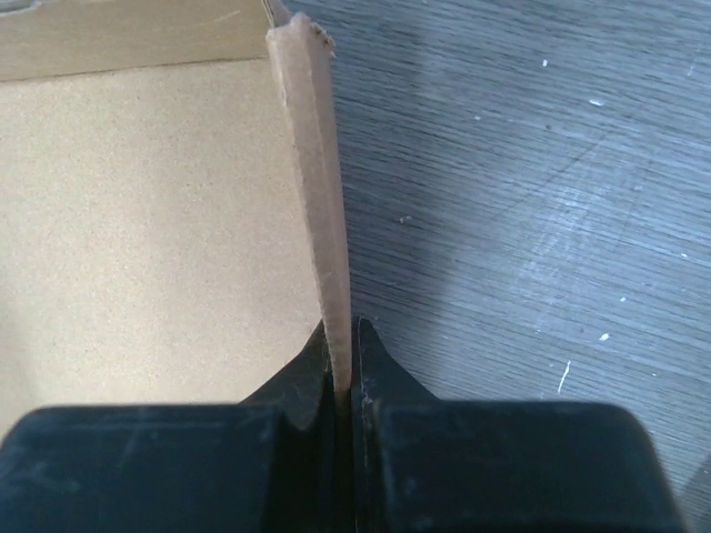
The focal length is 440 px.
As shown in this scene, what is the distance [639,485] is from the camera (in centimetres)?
3.0

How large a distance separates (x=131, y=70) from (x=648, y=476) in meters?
0.143

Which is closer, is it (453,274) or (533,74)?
(533,74)

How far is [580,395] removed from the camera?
0.191 m

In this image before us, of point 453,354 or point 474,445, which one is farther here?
point 453,354

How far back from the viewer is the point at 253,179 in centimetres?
13.1

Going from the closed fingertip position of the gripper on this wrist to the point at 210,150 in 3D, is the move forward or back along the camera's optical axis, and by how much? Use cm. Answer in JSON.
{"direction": "back", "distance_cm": 2.0}

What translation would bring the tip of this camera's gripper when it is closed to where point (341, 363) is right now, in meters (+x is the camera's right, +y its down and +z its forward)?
(0.000, 0.002, -0.055)

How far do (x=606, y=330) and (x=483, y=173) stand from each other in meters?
0.082

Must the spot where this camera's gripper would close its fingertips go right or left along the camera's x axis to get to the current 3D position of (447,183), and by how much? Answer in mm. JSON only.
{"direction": "right", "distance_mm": 40}

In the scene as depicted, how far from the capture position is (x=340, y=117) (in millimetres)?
169

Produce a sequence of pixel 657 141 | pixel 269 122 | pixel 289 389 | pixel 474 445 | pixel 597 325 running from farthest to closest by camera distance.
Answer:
pixel 597 325 > pixel 657 141 > pixel 269 122 > pixel 289 389 > pixel 474 445

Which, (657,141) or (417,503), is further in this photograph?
(657,141)

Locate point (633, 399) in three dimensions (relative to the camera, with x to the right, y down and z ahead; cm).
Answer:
(12.2, 5.5, 18.5)

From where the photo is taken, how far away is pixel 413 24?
150mm

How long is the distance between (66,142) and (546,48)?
157 millimetres

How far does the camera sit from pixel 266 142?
12.7cm

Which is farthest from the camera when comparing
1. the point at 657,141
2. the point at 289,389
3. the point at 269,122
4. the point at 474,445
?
the point at 657,141

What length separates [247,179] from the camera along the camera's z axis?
0.432ft

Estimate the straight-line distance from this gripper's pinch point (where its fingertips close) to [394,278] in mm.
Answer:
49

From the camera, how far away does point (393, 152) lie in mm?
169

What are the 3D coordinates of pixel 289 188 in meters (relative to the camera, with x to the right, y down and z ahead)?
(-0.018, -0.025, 0.132)

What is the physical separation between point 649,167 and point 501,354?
9.2 centimetres

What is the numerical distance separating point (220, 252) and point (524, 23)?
12.5 centimetres

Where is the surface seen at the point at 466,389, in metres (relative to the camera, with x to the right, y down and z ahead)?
(0.055, 0.055, 0.204)

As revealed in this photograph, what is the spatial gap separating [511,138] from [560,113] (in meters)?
0.017

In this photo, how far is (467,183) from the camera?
167 mm
